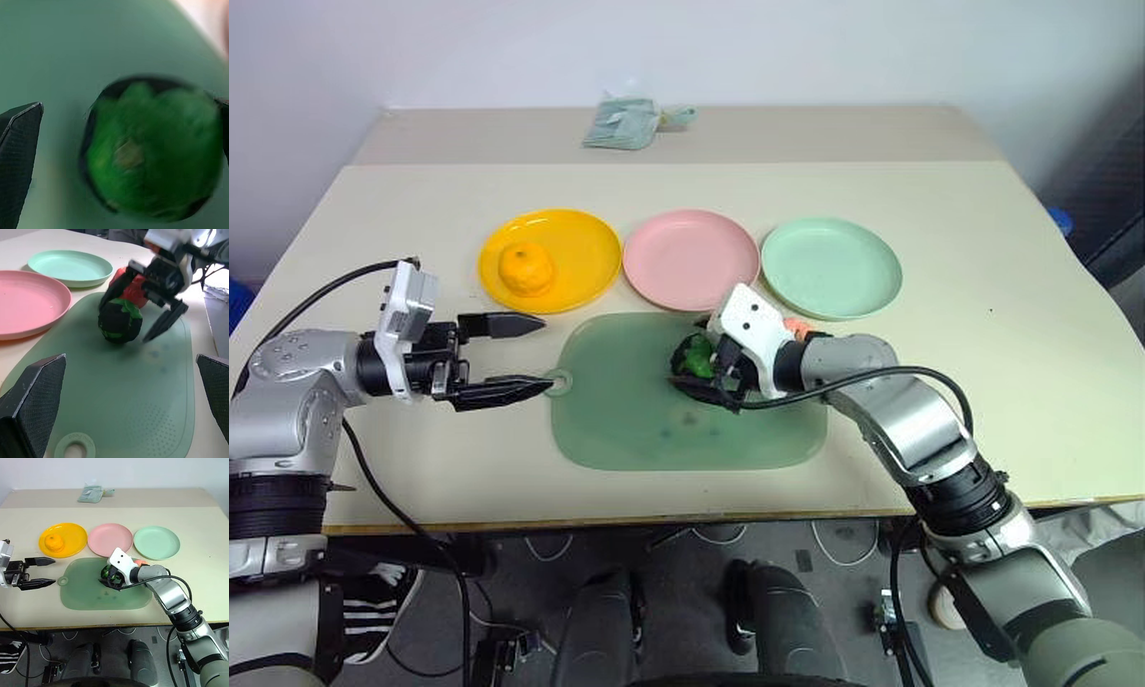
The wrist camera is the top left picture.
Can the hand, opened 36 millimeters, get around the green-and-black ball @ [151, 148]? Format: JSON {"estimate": false}
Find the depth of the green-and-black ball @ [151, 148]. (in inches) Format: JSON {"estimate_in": 3.3}
